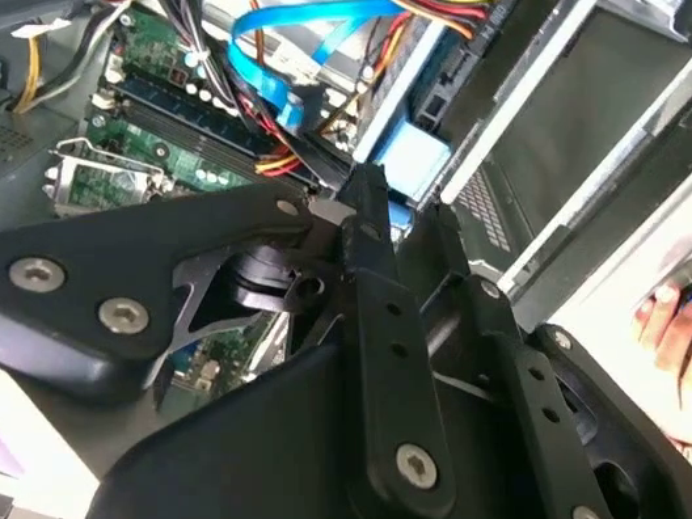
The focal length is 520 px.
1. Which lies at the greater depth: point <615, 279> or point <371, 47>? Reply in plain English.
I think point <615, 279>.
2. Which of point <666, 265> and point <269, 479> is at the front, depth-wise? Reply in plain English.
Should be point <269, 479>.
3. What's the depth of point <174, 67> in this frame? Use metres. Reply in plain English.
Depth: 0.319 metres.
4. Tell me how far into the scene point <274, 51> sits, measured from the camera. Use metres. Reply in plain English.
Estimated at 0.306 metres.
